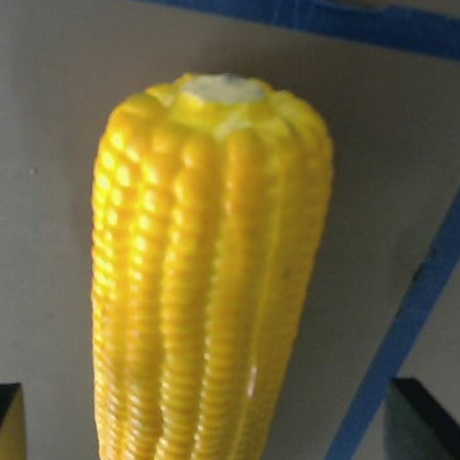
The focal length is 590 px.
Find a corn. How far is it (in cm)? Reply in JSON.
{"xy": [214, 167], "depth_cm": 10.9}
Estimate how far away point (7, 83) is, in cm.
14.4
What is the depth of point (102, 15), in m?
0.14
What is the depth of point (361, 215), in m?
0.16
